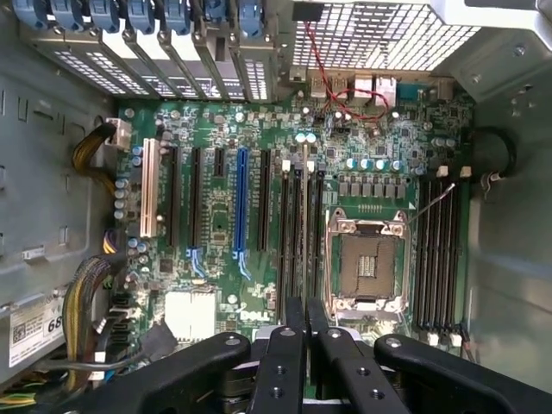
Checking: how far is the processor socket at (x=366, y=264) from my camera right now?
305mm
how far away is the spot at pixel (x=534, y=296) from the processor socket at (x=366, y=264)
122mm
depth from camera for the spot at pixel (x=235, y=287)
306mm
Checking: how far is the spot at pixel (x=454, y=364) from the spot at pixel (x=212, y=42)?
200mm
